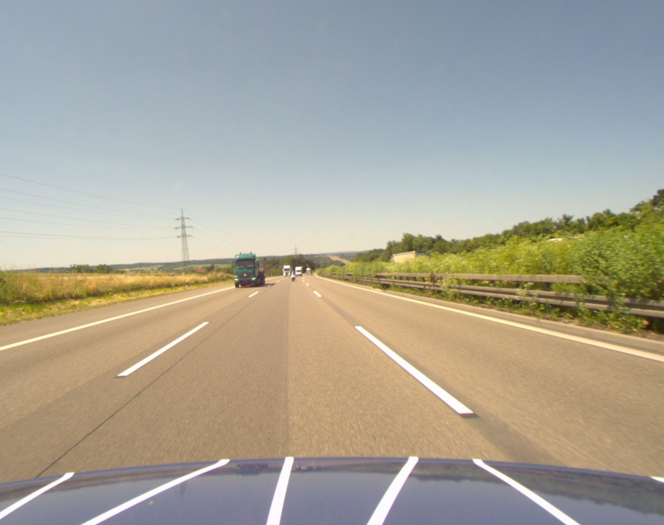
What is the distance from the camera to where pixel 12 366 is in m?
6.49

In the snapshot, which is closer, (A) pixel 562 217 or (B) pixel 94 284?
(B) pixel 94 284

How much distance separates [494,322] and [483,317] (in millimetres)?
958

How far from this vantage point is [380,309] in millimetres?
14775

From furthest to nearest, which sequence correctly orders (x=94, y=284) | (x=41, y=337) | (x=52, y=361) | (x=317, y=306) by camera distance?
(x=94, y=284) > (x=317, y=306) > (x=41, y=337) > (x=52, y=361)

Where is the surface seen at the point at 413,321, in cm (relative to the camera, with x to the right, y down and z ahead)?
(231, 179, 1125)

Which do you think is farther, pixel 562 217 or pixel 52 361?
pixel 562 217

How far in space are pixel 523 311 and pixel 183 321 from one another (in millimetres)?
11009

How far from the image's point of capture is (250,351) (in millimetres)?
7551

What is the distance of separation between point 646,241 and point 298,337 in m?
7.35

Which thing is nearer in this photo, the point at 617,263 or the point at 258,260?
the point at 617,263

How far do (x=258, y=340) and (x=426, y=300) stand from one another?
1005 cm

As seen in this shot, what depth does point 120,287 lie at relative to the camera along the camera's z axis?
2730cm

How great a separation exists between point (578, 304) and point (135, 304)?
69.0ft

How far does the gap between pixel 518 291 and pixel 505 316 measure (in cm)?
134

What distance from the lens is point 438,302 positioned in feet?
51.6

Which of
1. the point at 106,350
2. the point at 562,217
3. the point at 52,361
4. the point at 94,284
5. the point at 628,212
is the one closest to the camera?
the point at 52,361

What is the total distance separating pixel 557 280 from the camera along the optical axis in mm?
10029

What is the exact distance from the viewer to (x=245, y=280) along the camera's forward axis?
37599 millimetres

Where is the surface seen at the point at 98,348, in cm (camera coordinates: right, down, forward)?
(-555, 204, 800)

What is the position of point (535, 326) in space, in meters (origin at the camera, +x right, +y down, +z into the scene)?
(4.89, 1.58, 9.63)

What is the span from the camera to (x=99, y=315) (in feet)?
49.0

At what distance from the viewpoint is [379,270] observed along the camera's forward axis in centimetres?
2925
